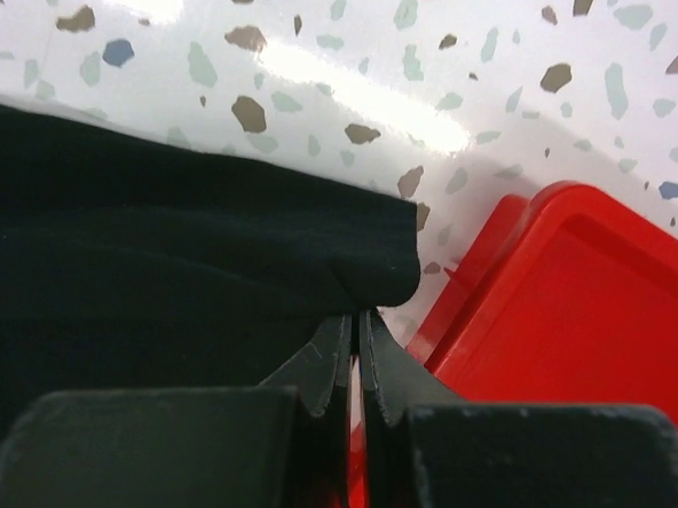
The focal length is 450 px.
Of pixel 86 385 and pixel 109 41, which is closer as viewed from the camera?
pixel 109 41

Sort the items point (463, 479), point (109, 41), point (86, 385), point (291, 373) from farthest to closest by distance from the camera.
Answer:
point (86, 385) > point (109, 41) > point (291, 373) > point (463, 479)

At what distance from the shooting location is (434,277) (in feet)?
0.931

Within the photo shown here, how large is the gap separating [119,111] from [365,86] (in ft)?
0.431

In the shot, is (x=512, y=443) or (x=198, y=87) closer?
(x=512, y=443)

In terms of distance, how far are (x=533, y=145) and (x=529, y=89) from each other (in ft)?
0.105

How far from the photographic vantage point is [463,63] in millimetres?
245

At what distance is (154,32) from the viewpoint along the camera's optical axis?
0.757 ft

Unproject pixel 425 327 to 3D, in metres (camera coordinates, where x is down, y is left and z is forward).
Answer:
(0.045, -0.053, 0.274)

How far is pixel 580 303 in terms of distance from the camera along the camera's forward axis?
29.3 cm

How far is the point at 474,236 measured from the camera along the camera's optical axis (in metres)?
0.276

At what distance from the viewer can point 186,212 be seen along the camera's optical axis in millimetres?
245

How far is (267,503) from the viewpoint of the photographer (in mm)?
31

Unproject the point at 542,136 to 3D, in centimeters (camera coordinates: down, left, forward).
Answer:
(-6.9, -12.0, 26.0)

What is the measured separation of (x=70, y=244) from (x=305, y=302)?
12.4cm

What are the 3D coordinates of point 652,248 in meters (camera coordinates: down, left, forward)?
(-0.002, -0.147, 0.203)

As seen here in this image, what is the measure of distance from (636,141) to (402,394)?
272 millimetres

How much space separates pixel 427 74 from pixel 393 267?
108mm

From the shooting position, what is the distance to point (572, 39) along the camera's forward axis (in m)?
0.244

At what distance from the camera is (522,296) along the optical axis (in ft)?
0.946

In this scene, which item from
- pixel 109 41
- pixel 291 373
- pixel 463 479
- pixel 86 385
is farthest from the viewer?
pixel 86 385

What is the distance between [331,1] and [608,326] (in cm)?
27.1

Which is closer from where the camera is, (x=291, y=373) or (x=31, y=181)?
(x=291, y=373)
